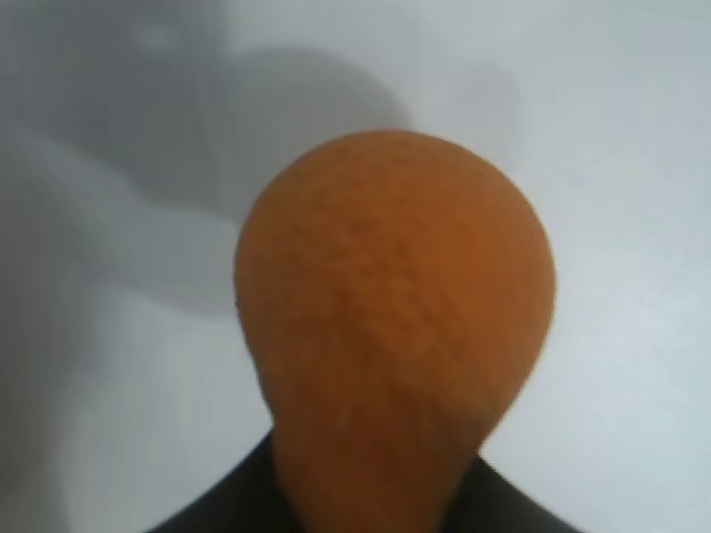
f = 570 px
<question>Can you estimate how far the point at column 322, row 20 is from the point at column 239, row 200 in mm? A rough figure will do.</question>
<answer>approx 65 mm</answer>
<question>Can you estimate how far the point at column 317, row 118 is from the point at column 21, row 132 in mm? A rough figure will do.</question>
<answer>approx 103 mm</answer>
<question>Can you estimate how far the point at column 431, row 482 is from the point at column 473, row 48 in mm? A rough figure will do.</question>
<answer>approx 142 mm</answer>
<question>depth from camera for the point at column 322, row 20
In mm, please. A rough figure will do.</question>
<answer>Depth: 179 mm.</answer>
